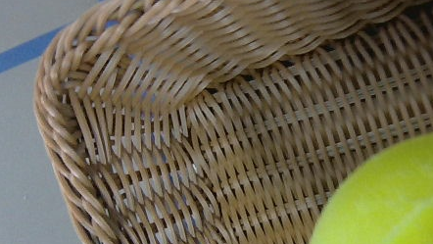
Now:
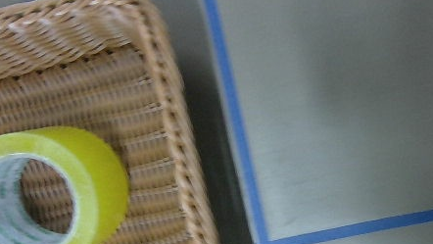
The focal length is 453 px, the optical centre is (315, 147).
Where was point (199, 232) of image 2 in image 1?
out of view
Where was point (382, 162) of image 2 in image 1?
out of view
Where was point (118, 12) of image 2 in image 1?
out of view
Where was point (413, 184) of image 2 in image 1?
out of view
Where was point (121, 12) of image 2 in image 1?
out of view
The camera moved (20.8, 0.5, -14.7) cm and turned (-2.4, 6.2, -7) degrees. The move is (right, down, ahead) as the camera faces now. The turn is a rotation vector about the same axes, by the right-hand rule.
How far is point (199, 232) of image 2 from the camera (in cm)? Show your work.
In image 1: out of view, so can't triangulate
Depth by eye ~ 33.7 cm
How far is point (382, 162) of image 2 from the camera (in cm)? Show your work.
In image 1: out of view, so can't triangulate
Depth by eye ~ 37.1 cm
